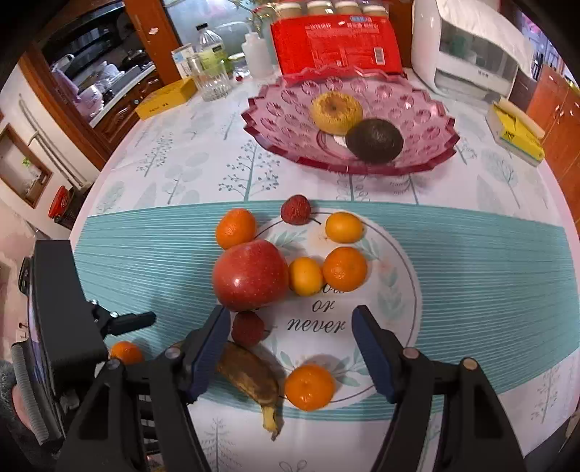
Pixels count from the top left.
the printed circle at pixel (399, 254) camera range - 21 cm.
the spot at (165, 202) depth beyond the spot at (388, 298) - 10 cm.
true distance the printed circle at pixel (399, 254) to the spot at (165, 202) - 32 cm.
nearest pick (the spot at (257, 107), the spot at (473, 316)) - The spot at (473, 316).
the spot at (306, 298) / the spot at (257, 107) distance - 25 cm.
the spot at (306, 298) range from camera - 21 cm.
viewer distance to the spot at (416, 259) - 20 cm.
